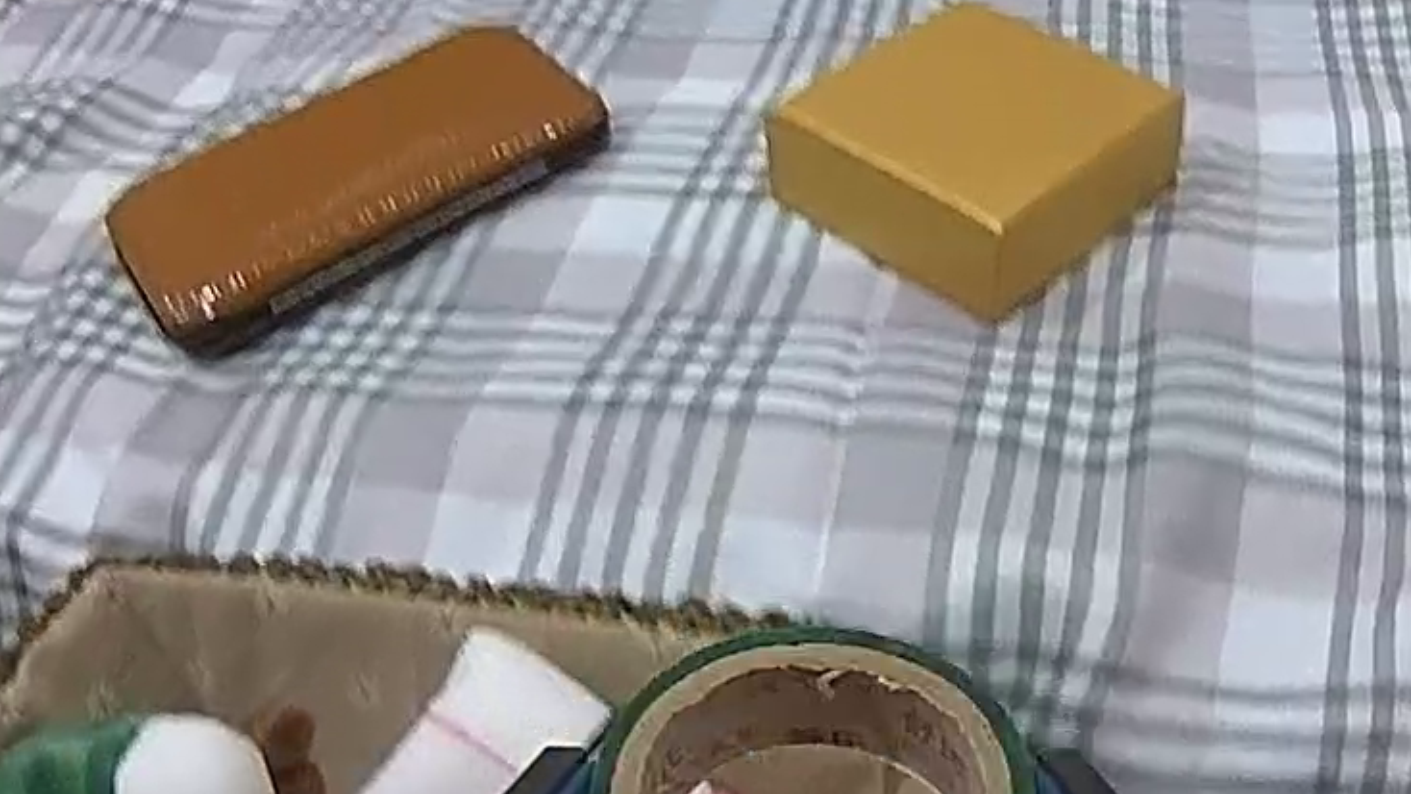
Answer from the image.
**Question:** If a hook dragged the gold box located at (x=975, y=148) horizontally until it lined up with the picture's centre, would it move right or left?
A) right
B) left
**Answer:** B

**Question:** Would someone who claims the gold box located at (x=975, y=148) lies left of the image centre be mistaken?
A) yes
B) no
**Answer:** A

